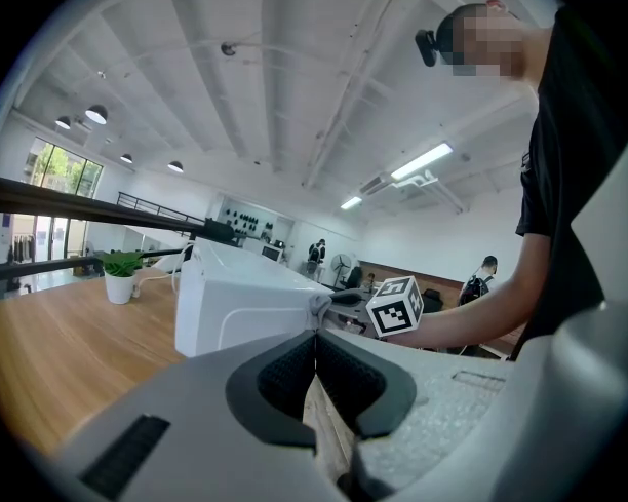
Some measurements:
- I need the depth offset of the spot at [196, 138] relative to the microwave at [246, 300], please. I need it in feet. Just the number.
= 11.3
- I need the depth offset of the spot at [360, 239] relative to the spot at [229, 137], please. I need it in feet. Just the number.
= 7.0
- I need the depth offset of the spot at [190, 190] relative to the cloth at [317, 308], please. I need it in feet. Just the number.
= 13.7
